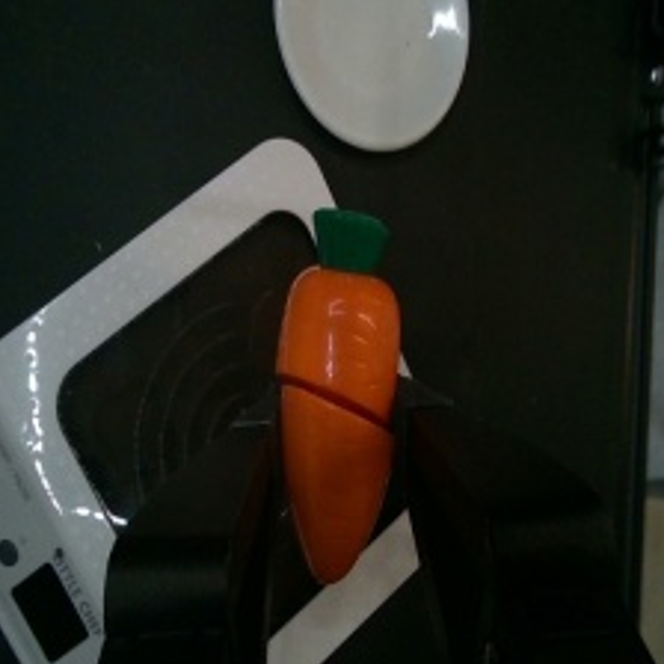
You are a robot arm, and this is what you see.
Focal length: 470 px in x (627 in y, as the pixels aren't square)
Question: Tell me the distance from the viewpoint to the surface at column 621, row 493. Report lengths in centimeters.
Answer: Looks like 28.4 cm.

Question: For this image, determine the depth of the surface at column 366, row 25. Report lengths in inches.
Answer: The surface at column 366, row 25 sits about 9.3 in away.

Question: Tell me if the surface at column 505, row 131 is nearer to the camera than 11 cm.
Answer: No.

